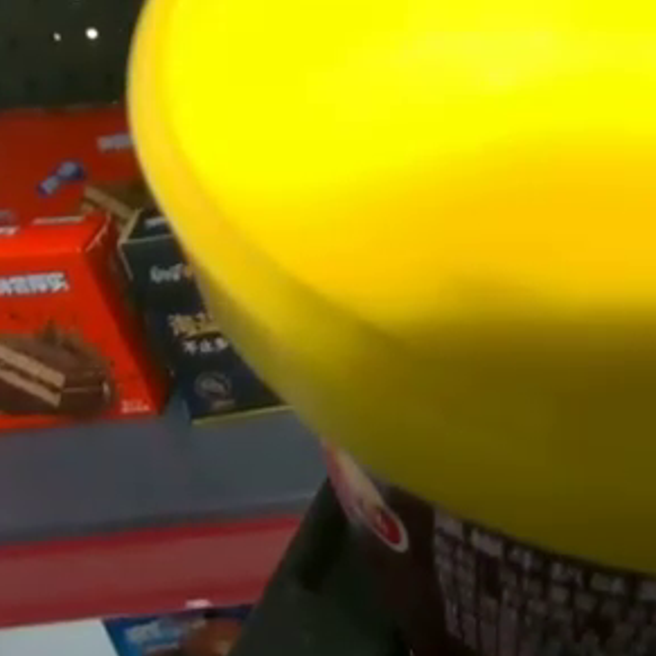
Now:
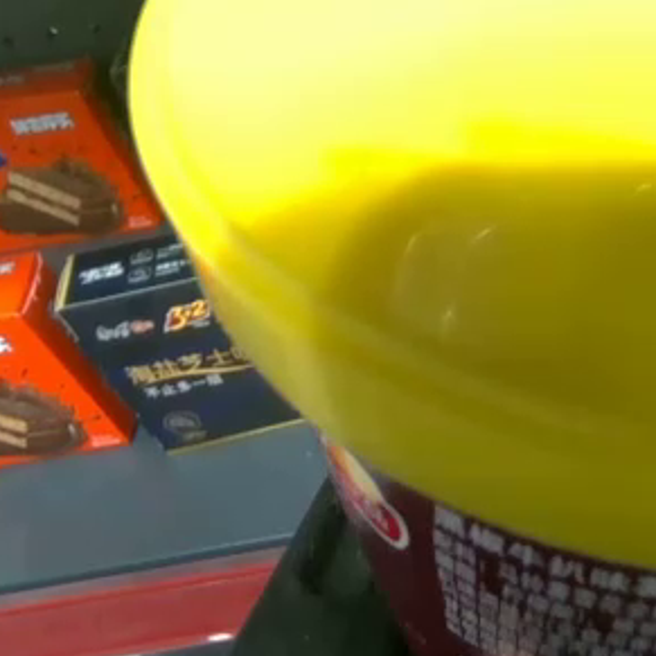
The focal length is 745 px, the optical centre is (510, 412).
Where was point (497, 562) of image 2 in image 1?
on the gripper
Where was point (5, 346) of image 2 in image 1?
[63, 283]
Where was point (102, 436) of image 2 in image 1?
[133, 401]
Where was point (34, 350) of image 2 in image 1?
[88, 292]
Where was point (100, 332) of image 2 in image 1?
[154, 273]
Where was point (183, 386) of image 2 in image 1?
[220, 343]
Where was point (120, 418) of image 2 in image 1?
[153, 381]
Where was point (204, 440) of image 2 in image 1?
[230, 411]
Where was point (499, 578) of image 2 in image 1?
on the gripper
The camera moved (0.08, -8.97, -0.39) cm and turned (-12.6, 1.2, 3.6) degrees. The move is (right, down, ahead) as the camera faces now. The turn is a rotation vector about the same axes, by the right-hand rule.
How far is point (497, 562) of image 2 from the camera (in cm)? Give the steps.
Match in image 1: it moves with the camera, so can't triangulate
Depth ≈ 4.8 cm
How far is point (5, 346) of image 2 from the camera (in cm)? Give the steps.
Match in image 1: (63, 283)
Lens distortion: small
With the camera's turn undone = (63, 283) rotated by (12.6, -1.2, -3.6) degrees = (0, 134)
Parallax in y = 134 - 346 = -212 px
Pixels from centre = 134 - 412 = -278 px
Depth = (focal length * move down - pixels from centre * move ahead) / parallax = (745 * (-8.97) - (-278) * (-0.39)) / (-212) = (-6682.65 - 108.42) / (-212) = -6791.07 / (-212) = 32.0 cm
